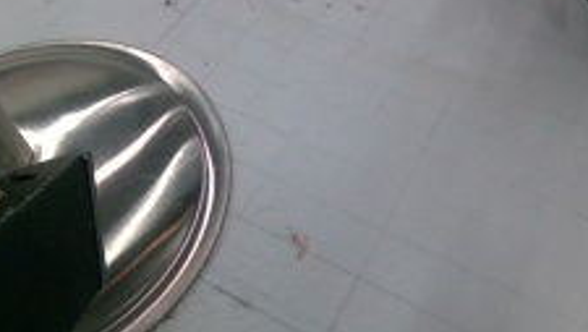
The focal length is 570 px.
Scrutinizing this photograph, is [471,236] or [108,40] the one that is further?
[108,40]

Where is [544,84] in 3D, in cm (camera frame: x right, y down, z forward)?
(10.6, -3.4, 23.3)

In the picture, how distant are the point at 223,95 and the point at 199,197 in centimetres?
5.0

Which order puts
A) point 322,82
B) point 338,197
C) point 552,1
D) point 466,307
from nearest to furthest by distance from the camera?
point 466,307 < point 338,197 < point 322,82 < point 552,1

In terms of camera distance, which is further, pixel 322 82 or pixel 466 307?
pixel 322 82

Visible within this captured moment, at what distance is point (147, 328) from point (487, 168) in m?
0.134

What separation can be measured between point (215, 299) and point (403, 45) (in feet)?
0.444

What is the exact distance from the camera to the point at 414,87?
0.235 m

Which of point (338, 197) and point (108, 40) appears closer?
point (338, 197)

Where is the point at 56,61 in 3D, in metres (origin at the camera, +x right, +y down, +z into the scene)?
(-0.101, -0.045, 0.245)

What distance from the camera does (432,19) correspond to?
0.256 metres

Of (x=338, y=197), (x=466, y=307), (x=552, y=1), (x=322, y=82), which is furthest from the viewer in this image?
(x=552, y=1)

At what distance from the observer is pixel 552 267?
192mm

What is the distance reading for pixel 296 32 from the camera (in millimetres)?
255

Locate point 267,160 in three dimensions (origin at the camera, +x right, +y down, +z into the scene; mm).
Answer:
(-10, -2, 219)

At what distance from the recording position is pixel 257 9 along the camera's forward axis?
26.4 centimetres

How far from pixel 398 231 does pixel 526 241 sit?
4.5 centimetres

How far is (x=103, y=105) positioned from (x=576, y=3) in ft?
0.713

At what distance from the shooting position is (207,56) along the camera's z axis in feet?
0.818

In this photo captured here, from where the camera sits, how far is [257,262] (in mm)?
198

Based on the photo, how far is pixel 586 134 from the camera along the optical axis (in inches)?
8.64

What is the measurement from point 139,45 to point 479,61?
0.491 feet

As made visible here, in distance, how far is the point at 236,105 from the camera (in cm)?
23.4
